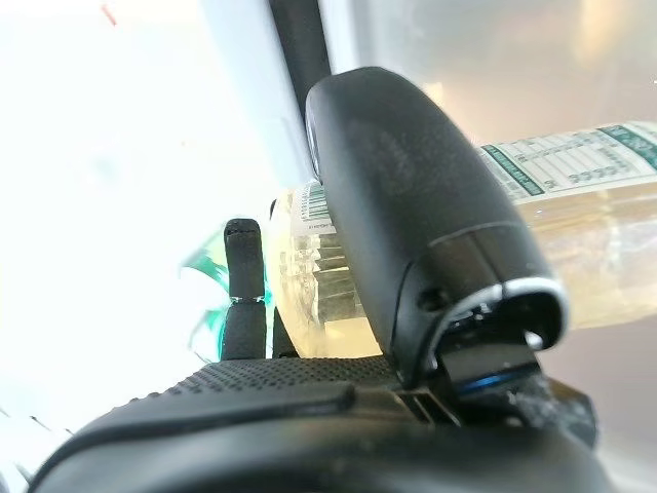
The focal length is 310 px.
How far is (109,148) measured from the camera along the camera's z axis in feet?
0.865

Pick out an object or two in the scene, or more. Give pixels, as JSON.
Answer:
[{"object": "bottle", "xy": [595, 225]}]

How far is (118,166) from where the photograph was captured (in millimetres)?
273

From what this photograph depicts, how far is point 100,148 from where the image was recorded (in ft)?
0.847
